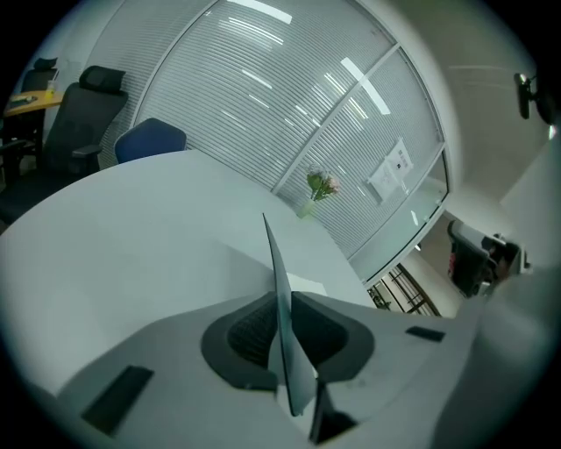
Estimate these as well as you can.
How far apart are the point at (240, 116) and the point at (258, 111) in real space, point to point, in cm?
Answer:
approximately 10.1cm
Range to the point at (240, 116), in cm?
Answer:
approximately 58.9cm
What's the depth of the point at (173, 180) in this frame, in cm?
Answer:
approximately 30.4cm
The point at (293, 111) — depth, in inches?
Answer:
approximately 24.1in
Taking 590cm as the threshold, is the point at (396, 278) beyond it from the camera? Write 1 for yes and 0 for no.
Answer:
0
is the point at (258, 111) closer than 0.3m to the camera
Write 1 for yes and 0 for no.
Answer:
0
